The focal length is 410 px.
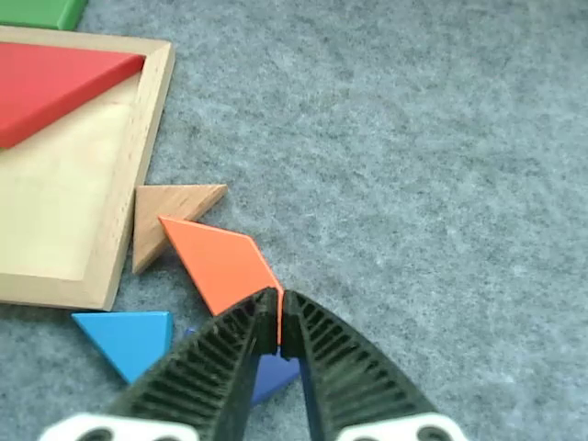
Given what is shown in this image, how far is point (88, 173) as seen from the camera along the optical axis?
0.170 meters

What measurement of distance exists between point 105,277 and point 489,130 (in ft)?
0.569

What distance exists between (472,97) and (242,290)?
5.58 inches

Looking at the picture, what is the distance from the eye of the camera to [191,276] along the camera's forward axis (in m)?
0.146

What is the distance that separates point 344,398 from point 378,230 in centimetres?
9.6

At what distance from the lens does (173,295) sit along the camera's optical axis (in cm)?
15.7

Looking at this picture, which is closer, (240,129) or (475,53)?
(240,129)

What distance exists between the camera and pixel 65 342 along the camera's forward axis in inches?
5.86

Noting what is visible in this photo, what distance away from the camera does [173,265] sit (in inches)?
6.34

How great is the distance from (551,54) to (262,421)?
0.716 feet

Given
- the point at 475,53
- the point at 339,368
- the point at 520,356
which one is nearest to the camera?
the point at 339,368

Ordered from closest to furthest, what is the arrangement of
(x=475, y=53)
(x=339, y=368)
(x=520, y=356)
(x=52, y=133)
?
(x=339, y=368)
(x=520, y=356)
(x=52, y=133)
(x=475, y=53)

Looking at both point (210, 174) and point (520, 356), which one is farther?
point (210, 174)

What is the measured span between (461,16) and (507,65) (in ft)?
0.121

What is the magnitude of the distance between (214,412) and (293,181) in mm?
111

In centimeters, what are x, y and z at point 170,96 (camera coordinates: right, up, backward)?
(-6.2, 5.7, -19.0)

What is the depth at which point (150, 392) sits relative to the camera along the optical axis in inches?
3.27

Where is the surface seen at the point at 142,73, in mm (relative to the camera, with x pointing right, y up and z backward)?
(-71, 65, -182)

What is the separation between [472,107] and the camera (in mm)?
196

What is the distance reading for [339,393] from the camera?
84 mm

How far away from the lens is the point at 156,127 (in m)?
0.179

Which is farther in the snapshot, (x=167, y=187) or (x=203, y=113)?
(x=203, y=113)

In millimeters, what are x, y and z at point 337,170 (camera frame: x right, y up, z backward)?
(14, 22, -180)
